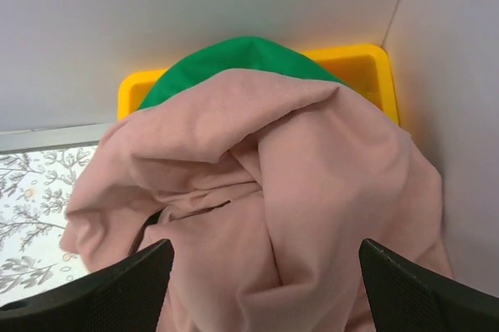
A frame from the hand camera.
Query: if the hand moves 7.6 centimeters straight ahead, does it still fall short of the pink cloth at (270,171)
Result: No
